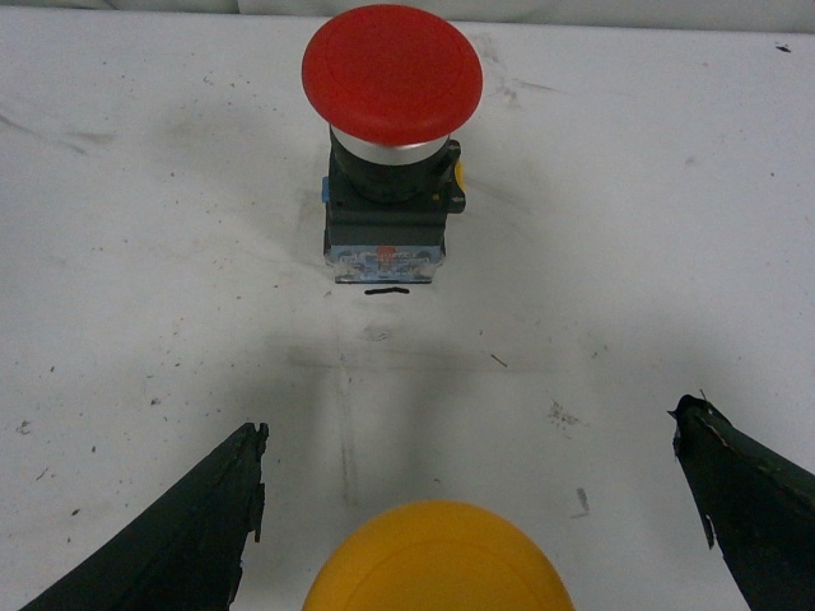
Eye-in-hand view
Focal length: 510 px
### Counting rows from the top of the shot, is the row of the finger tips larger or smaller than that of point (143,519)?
Smaller

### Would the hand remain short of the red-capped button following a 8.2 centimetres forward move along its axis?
Nope

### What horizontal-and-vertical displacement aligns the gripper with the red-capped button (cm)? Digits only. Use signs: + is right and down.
[-1.2, -6.0]

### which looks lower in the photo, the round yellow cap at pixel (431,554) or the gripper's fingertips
The round yellow cap at pixel (431,554)

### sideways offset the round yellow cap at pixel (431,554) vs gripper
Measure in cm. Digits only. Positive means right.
-0.5

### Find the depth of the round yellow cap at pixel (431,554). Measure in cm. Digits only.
6.7

